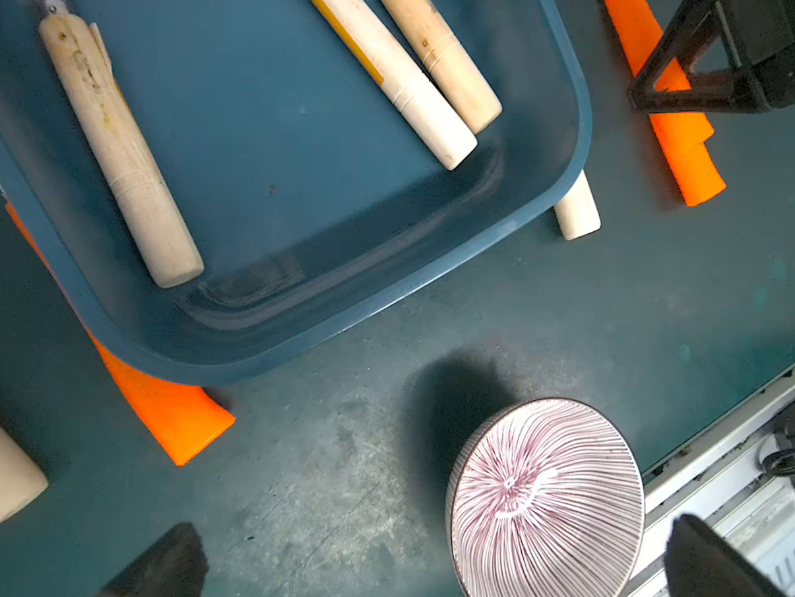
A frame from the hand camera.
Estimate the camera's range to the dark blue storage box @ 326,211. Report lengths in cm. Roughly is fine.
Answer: 26
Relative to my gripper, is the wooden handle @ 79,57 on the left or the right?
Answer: left
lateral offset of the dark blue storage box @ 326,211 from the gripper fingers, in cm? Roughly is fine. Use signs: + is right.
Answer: -5
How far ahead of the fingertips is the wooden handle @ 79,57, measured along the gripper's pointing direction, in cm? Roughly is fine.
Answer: 18
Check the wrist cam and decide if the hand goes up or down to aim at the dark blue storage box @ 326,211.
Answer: up
